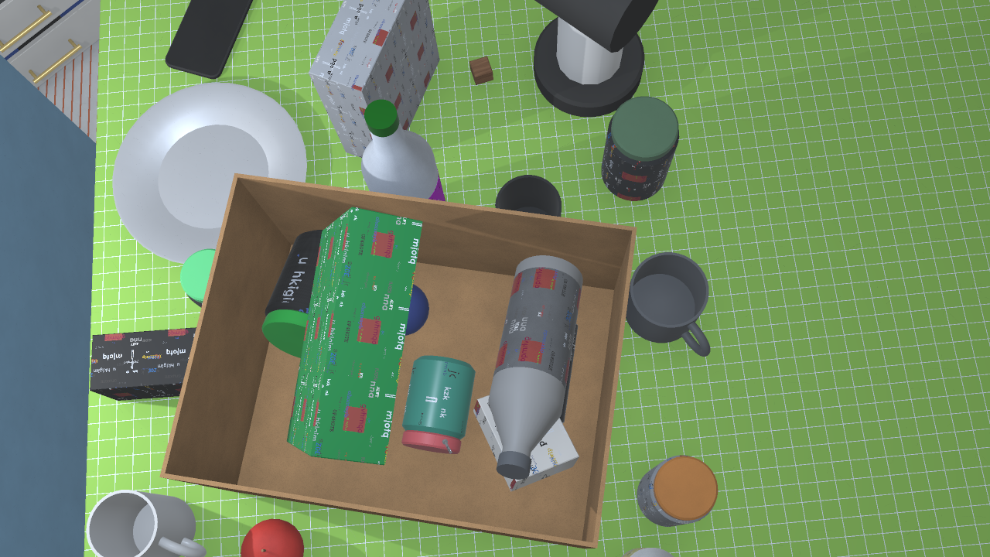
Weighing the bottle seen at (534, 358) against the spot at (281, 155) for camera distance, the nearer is the bottle seen at (534, 358).
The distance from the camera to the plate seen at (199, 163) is 118.9 centimeters.
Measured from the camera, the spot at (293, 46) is 123.3 centimeters away.
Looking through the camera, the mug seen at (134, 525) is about 107.0 centimeters away.
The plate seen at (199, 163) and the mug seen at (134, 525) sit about 43.8 centimeters from each other.
